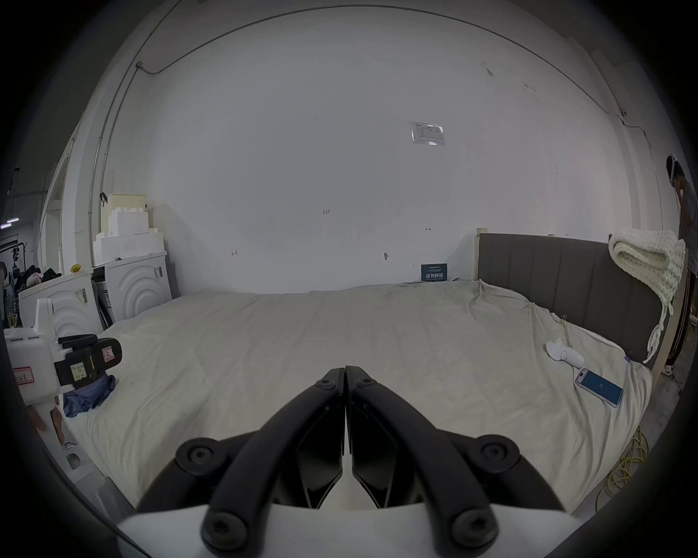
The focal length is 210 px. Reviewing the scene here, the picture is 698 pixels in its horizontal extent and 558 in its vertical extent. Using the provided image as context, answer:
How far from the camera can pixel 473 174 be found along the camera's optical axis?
1.08 meters

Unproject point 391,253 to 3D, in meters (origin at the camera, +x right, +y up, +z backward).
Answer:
(0.250, 0.155, -1.209)

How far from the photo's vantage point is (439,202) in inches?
44.63

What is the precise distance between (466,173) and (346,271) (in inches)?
39.59

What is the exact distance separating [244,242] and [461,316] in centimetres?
126.4

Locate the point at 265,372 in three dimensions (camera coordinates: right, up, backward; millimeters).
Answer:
(-204, -227, -446)

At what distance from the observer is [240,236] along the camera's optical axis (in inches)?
47.34

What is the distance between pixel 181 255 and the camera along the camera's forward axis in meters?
1.24

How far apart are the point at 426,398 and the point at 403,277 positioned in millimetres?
941

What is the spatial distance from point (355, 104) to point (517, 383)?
153.9 centimetres

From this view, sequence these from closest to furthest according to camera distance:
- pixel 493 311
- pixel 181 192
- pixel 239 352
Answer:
pixel 239 352
pixel 493 311
pixel 181 192

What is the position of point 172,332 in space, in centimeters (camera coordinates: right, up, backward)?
(-69.4, -20.9, -59.8)

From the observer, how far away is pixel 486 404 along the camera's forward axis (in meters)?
0.29

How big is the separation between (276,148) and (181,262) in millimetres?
1089

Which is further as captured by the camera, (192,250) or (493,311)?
(192,250)

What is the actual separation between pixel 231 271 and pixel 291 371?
1.07m

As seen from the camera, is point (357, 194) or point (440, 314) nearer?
point (440, 314)

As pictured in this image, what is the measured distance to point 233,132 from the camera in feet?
3.41

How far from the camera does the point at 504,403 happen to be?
0.28 metres

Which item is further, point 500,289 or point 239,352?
point 500,289

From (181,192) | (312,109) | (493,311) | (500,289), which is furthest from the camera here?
(181,192)

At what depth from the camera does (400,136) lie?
3.443 ft

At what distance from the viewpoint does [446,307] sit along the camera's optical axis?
0.76 meters
